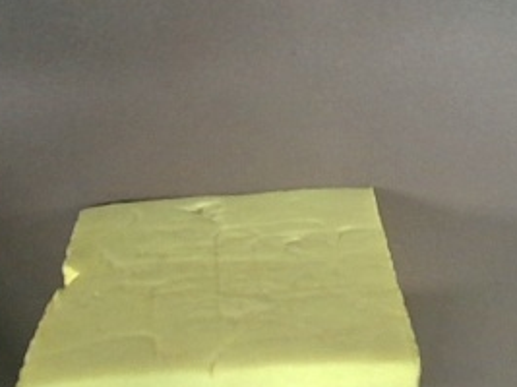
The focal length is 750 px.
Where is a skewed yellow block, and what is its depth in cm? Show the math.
Location: (217, 384)
Endpoints: (18, 383), (417, 383)
Span in pixels = 417 - 18 = 399 px
Actual span ≈ 5.8 cm
Distance = focal length × actual span / span in pixels = 750 × 5.8 / 399 = 10.9 cm
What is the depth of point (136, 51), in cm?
15.2
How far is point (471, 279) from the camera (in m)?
0.17
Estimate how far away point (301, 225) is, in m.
0.15
